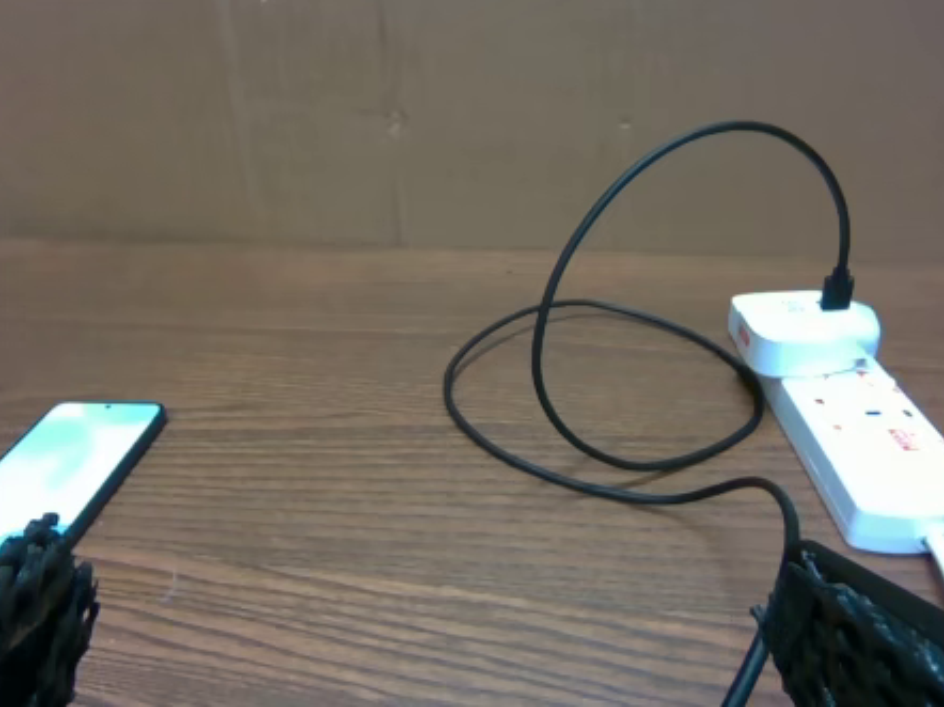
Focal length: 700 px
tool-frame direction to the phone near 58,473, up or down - down
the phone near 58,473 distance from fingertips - 34.9 centimetres
